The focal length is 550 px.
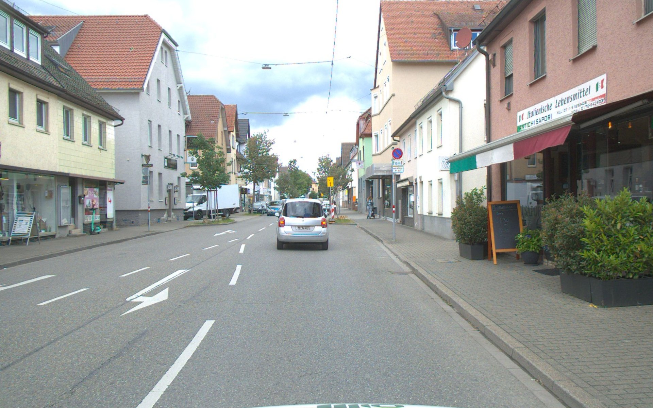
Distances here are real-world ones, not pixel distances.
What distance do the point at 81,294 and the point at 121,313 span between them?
7.19 ft

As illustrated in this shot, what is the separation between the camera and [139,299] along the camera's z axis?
27.9ft

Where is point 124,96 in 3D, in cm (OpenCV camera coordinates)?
(-1267, -610, 3358)

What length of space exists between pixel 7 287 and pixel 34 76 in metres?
12.0

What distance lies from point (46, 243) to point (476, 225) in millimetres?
15932

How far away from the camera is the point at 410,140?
2963 cm

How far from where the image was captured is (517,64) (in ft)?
43.2

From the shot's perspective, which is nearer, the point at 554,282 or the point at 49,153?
the point at 554,282

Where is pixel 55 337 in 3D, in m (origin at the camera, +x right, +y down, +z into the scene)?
(-3.13, 1.48, 6.23)

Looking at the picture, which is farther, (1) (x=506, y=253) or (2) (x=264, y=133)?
(2) (x=264, y=133)

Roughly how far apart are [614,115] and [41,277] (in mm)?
11430

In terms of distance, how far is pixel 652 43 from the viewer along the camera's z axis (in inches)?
311

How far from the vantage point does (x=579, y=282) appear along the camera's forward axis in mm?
7979

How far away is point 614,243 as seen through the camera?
7.22 meters

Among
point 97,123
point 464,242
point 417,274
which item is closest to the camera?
point 417,274

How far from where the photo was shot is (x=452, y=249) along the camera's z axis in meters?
16.0

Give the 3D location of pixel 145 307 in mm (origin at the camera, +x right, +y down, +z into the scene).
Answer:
(-2658, 1451, 7812)

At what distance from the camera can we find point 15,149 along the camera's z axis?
19.4 metres

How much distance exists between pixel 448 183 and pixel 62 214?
1578 cm

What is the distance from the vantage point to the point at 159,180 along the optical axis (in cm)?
3761

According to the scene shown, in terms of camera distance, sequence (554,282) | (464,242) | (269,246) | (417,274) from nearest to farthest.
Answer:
(554,282) < (417,274) < (464,242) < (269,246)

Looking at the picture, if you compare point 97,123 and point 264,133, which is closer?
point 97,123

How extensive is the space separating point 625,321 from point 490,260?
6474 millimetres
